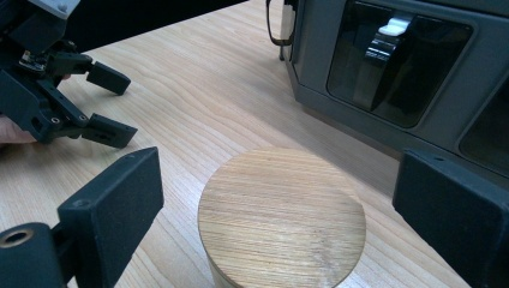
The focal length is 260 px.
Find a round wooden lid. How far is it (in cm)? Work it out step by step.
Location: (281, 221)
Edge pixels: (198, 217), (364, 217)
Apparent size = 364 - 198 = 166 px
True size ≈ 6.5 cm
Distance from the camera = focal length · true size / apparent size = 260 · 6.5 / 166 = 10.2 cm
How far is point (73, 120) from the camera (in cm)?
20.1
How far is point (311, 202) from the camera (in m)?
0.11
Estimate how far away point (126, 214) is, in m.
0.07
